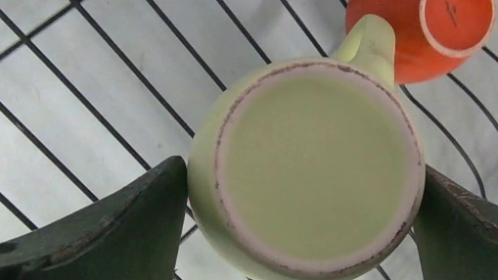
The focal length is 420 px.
How far back from the lens is the pale green cup located at (310,171)? Give it in millimeters. Answer in a sentence.
Answer: The pale green cup located at (310,171) appears at a camera distance of 109 mm.
How broad is the pale green cup located at (310,171)? Give it in millimeters. Answer in a sentence.
Answer: The true width of the pale green cup located at (310,171) is 64 mm.
